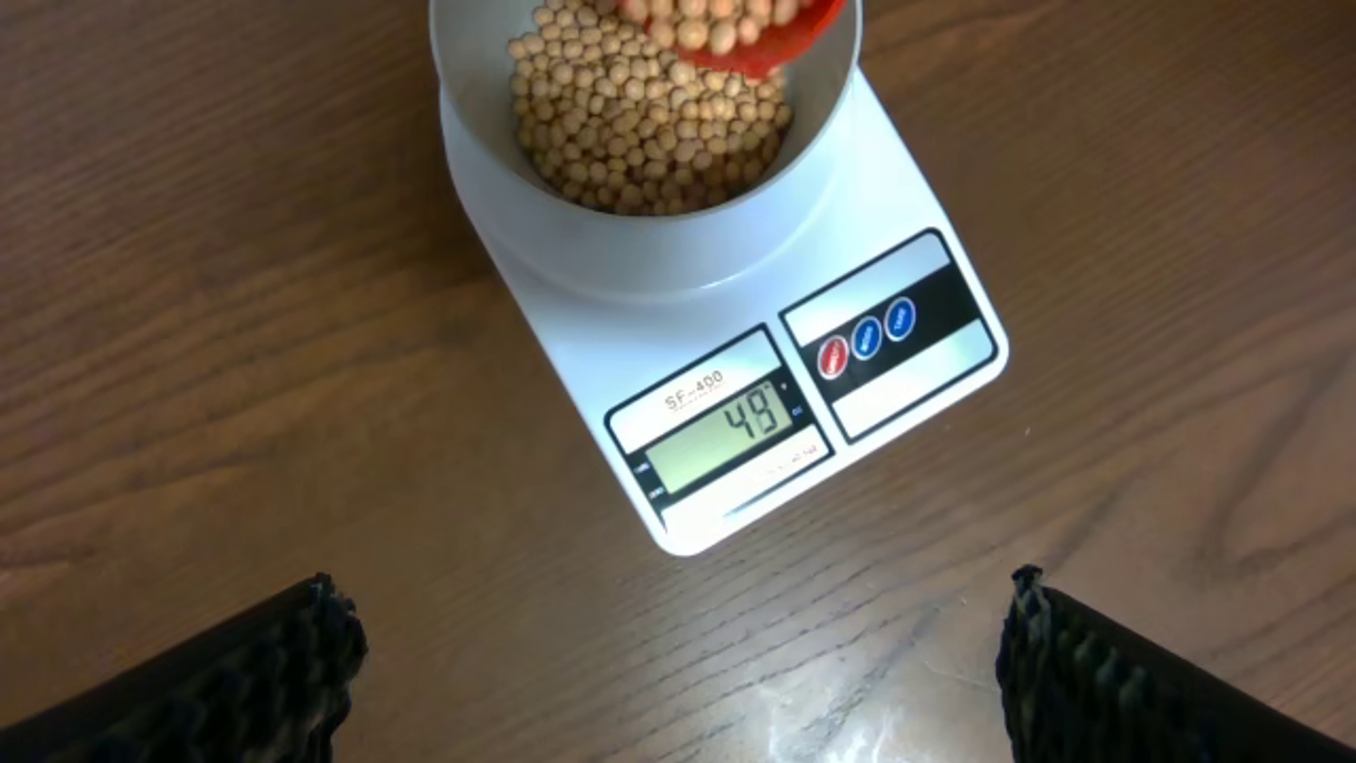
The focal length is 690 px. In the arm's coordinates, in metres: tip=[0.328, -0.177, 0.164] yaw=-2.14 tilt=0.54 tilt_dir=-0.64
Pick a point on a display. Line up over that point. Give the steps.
Display: pixel (751, 416)
Going straight down, the gripper lands at: (660, 511)
Error right in the image ≈ 0.032 m
Error up in the image ≈ 0.034 m
Image right, in the arm's axes = (cos(yaw), sin(yaw)) = (cos(-2.14), sin(-2.14)) = (-0.539, -0.842)
Image up, in the arm's axes = (-sin(yaw), cos(yaw)) = (0.842, -0.539)
Move = error right × image right + error up × image up = 0.032 × (-0.539, -0.842) + 0.034 × (0.842, -0.539) = (0.011, -0.045) m
Goal = tip + move = (0.328, -0.177) + (0.011, -0.045) = (0.339, -0.222) m
Distance to move = √(0.011² + (-0.045)²) = 0.046 m
Lined up before moving (within 0.02 m)? 0.046 ≥ 0.02, so no
